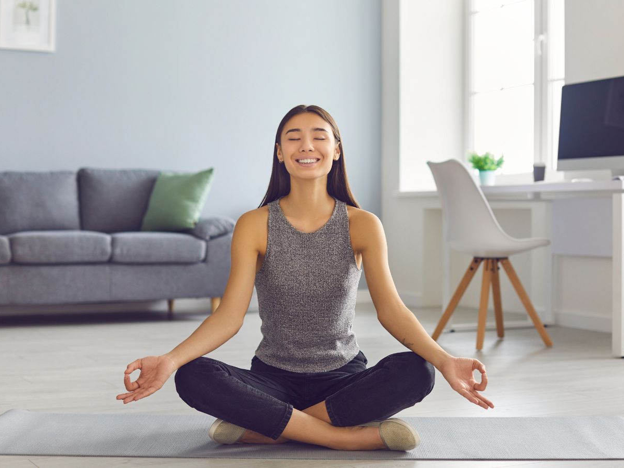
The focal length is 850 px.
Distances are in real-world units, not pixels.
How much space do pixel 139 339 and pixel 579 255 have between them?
210 cm

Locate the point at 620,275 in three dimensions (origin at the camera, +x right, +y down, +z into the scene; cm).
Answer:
(115, 16, 313)

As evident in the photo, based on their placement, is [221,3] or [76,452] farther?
[221,3]

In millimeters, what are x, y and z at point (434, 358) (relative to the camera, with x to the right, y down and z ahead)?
(244, 246, 1673)

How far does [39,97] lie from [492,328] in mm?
2818

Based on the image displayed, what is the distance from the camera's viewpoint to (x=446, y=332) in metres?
3.86

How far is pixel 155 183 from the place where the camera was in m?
4.82

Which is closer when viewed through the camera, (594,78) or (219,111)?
(594,78)

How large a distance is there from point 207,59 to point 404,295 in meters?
1.89

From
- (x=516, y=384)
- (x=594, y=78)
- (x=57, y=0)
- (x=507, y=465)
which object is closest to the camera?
(x=507, y=465)

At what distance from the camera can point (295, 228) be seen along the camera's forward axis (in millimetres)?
1879

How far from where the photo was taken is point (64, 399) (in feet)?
7.91

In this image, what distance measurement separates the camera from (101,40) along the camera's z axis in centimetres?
496

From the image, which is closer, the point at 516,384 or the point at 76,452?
the point at 76,452

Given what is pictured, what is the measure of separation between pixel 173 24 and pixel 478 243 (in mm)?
2607

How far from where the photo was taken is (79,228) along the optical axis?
4.71m

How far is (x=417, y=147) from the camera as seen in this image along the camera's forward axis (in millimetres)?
5387

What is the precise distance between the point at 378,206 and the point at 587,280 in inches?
70.9

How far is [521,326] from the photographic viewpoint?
396 centimetres

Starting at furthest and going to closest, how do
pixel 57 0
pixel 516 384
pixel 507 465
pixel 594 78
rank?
pixel 57 0 → pixel 594 78 → pixel 516 384 → pixel 507 465

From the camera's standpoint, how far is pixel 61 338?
3.77 meters

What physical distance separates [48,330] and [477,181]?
2342 millimetres

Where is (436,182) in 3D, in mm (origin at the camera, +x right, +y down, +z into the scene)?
(524, -216, 3561)
